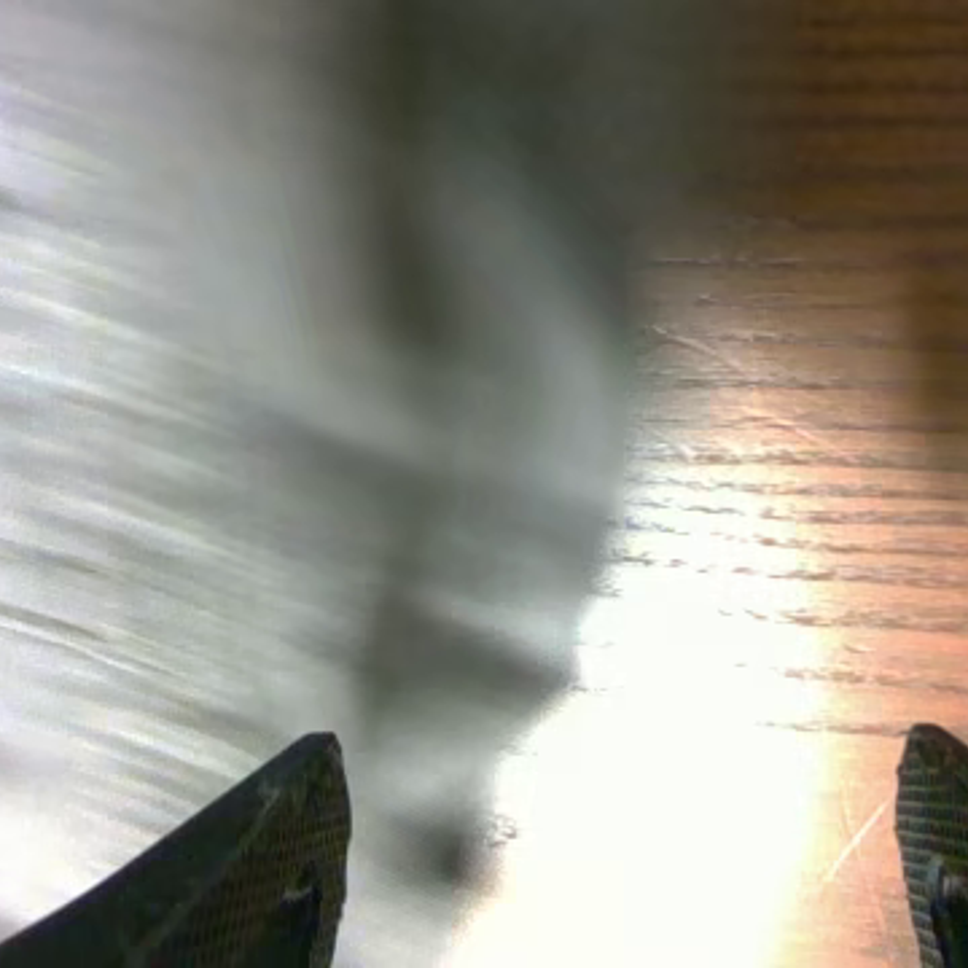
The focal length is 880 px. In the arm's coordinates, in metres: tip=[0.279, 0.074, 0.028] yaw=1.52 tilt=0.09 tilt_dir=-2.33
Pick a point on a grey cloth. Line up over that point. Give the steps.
Grey cloth: pixel (197, 246)
Going straight down, the gripper lands at: (635, 608)
Offset right in the image: about -0.060 m
Offset up in the image: about 0.054 m
Image right, in the arm's axes = (cos(yaw), sin(yaw)) = (cos(1.52), sin(1.52)) = (0.051, 0.999)
Image up, in the arm's axes = (-sin(yaw), cos(yaw)) = (-0.999, 0.051)
Move = offset right * image right + offset up * image up = -0.060 * (0.051, 0.999) + 0.054 * (-0.999, 0.051) = (-0.057, -0.057) m
New position = tip + move = (0.279, 0.074) + (-0.057, -0.057) = (0.222, 0.017) m
Length of the move = sqrt((-0.057)^2 + (-0.057)^2) = 0.081 m
Already lined up (within 0.02 m)? 0.081 >= 0.02, so no
